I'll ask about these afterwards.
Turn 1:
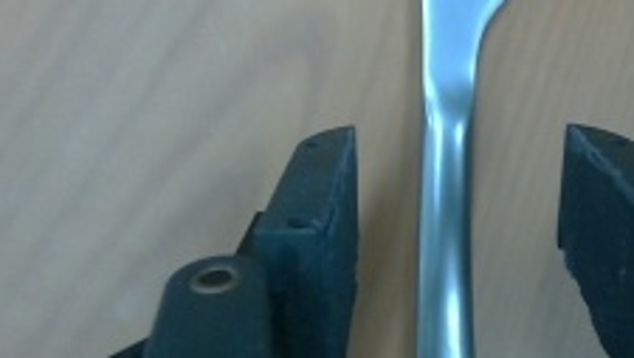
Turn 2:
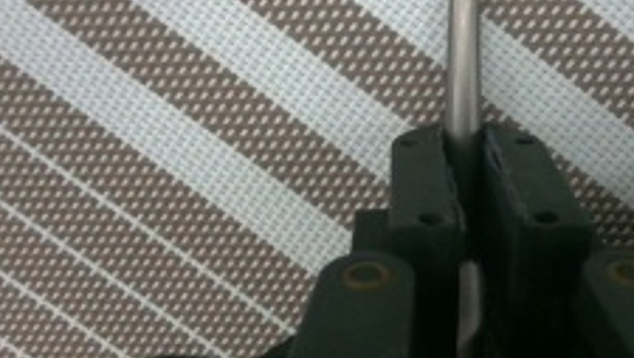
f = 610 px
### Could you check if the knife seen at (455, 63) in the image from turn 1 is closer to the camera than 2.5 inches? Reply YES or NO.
NO

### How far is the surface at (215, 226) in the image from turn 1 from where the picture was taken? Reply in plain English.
Somewhere near 5.4 inches.

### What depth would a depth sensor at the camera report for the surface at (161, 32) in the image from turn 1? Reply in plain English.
5.5 inches or so.

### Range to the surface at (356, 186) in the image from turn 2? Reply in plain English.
About 4.6 inches.

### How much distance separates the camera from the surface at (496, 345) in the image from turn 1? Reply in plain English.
It's about 5.3 inches away.

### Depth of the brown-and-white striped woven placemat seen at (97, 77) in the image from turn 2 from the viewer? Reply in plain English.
The depth is 4.9 inches.

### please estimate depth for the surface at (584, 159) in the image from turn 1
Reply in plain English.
Maybe 3.5 inches.

